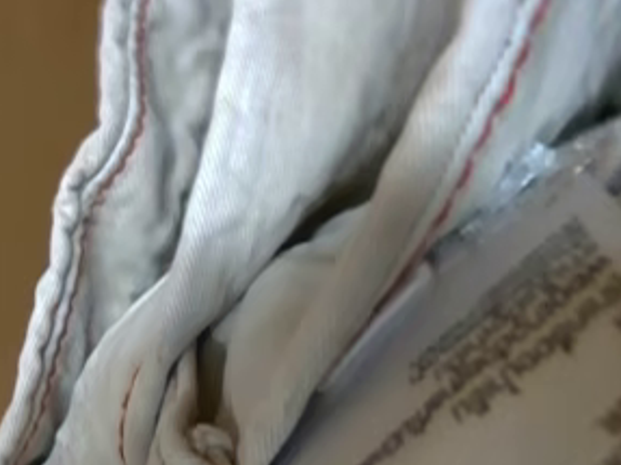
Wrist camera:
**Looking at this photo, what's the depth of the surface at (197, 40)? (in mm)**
Around 139 millimetres.

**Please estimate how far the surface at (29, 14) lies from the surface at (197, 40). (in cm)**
About 12 centimetres.

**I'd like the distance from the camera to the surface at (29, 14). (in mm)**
Looks like 229 millimetres.

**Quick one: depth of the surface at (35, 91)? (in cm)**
Its depth is about 24 centimetres.

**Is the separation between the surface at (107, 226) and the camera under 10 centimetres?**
no

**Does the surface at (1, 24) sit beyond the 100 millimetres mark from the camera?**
yes

